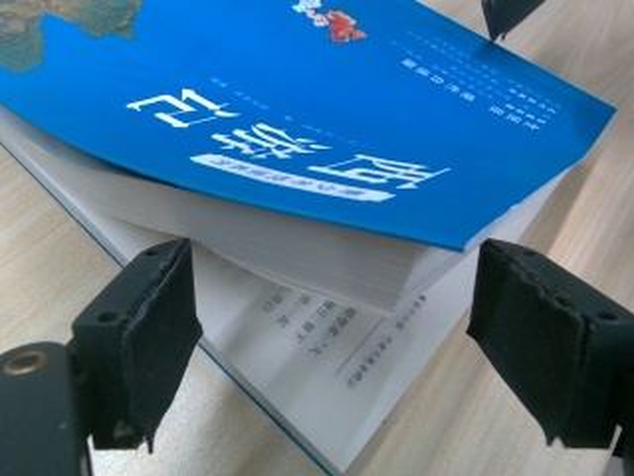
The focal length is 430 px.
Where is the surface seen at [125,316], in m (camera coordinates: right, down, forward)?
(-0.030, 0.012, 0.065)

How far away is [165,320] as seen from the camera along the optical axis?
77mm

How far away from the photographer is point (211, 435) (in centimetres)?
13.1

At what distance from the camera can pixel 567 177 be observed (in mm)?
198

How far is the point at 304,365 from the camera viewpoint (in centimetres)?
14.5

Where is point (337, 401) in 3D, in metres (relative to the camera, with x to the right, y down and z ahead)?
(0.007, 0.053, 0.141)

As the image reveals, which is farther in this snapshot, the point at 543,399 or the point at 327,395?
the point at 327,395

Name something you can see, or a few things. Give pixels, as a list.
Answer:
- book (290, 110)

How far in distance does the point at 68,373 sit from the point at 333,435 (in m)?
0.099

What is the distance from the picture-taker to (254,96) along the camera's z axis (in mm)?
125

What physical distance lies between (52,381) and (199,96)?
8.7 centimetres

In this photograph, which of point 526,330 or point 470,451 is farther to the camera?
point 470,451

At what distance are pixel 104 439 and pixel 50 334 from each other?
95 mm

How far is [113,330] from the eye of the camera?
0.061m

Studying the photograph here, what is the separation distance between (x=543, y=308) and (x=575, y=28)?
251 millimetres

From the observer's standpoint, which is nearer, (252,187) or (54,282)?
(252,187)

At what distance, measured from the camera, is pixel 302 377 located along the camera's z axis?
14.3 centimetres

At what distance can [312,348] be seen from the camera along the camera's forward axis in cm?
14.8
